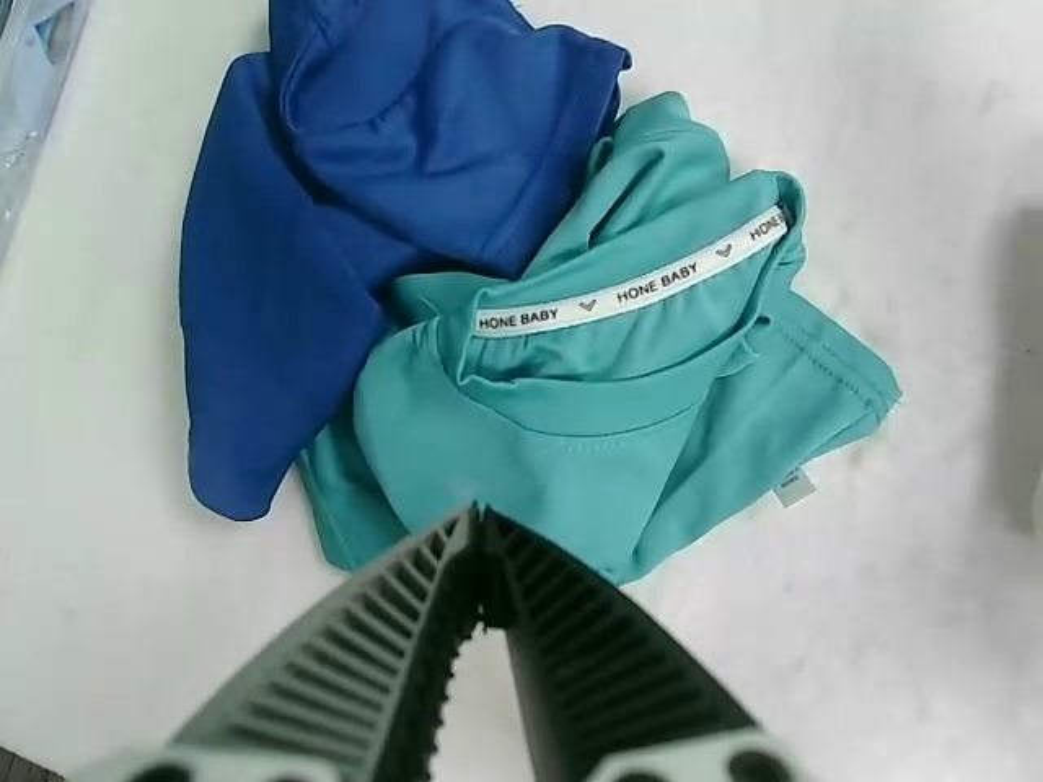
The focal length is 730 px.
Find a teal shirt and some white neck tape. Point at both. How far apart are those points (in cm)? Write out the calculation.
Teal shirt: at (613, 398), depth ≈ 24.8 cm
White neck tape: at (642, 292), depth ≈ 24.5 cm
Offset across the image ≈ 3.7 cm
Depth offset = 24.8 - 24.5 = 0.3 cm
Straight-line distance = sqrt(offset across the image^2 + depth offset^2) = sqrt(3.7^2 + 0.3^2) = 3.7 cm
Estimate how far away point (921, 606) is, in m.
0.270
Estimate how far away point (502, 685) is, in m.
0.297
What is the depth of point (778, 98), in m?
0.293
